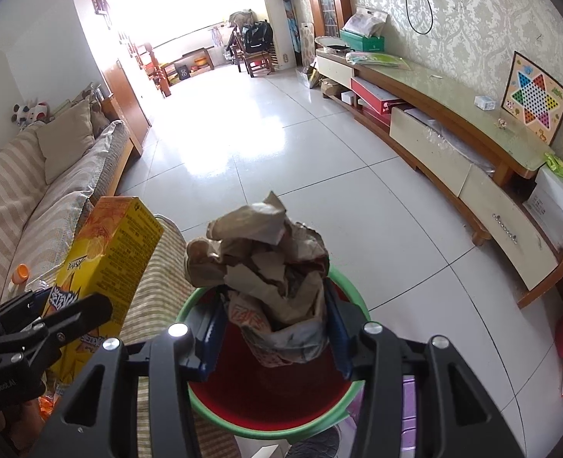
**What depth would a depth sensor at the camera report for the carton at (x=113, y=245) (centimetres)? Just the number.**
11.5

**How far would I have to move to get from the carton at (x=113, y=245) to the crumpled brown paper bag at (x=262, y=253) in a straight line (centimetres)? Just the number.**
9.6

**camera distance: the low TV cabinet at (x=450, y=119) less than the crumpled brown paper bag at (x=262, y=253)? True or false?**
False

**Between the low TV cabinet at (x=450, y=119) and the spot at (x=138, y=333), what's the distance (centimetres)? Just the number.**
101.1

**Estimate the real-world distance between the spot at (x=137, y=272) and the spot at (x=203, y=125). In centimetres, please. Just the number.**
186.8

**What's the distance from my viewpoint to the spot at (x=203, y=125) (centimetres)? Just the number.**
169.5

